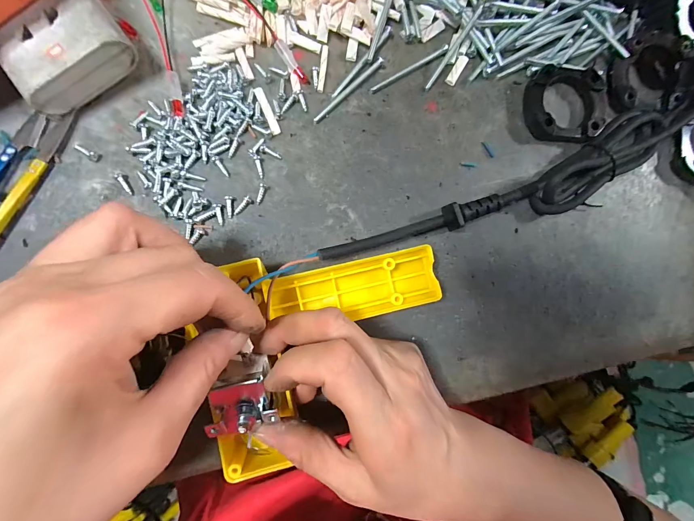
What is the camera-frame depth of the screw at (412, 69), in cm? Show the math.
Edge pixels: (370, 92), (448, 47)
Physical size across the view ≈ 6.0 cm
Apparent size = √((448 - 370)² + (92 - 47)²) = 90 px
Focal length ≈ 320 px
Distance = focal length · physical size / apparent size = 320 · 6.0 / 90 = 21.3 cm
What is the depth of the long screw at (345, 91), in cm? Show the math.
Edge pixels: (314, 123), (382, 59)
Physical size across the view ≈ 6.2 cm
Apparent size = √((382 - 314)² + (123 - 59)²) = 93 px
Distance = focal length · physical size / apparent size = 320 · 6.2 / 93 = 21.3 cm
